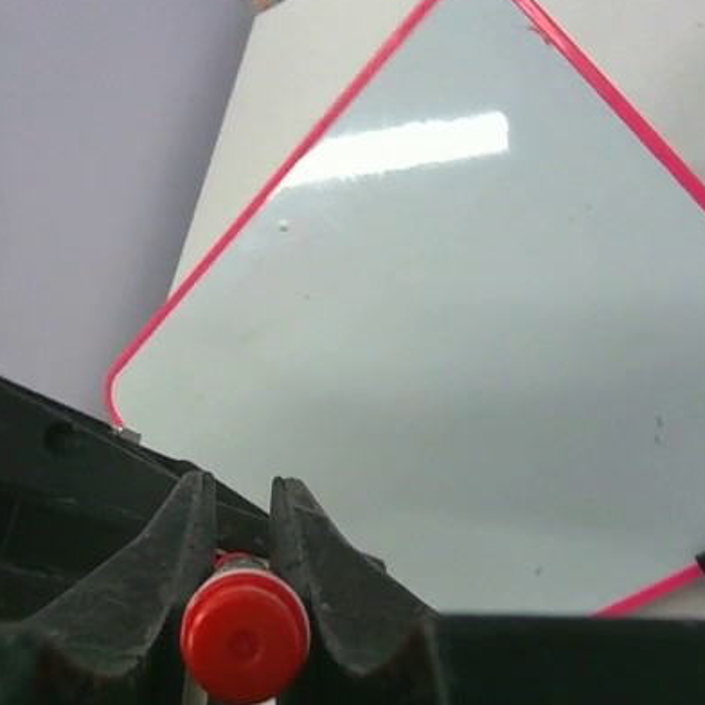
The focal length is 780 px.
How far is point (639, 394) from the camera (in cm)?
33.9
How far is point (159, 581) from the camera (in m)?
0.088
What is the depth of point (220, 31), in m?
0.971
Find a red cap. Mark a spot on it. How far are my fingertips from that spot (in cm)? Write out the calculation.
Where the fingertips would meet: at (244, 485), depth: about 14.9 cm
Red cap: at (247, 615), depth: about 7.5 cm
Forward = object depth - fingertip depth = 7.5 - 14.9 = -7.4 cm
Right of the fingertips: about 0.2 cm
Down from the fingertips: about 0.4 cm
Straight-line distance = sqrt(forward^2 + right^2 + down^2) = sqrt((-7.4)^2 + 0.2^2 + 0.4^2) = 7.4 cm
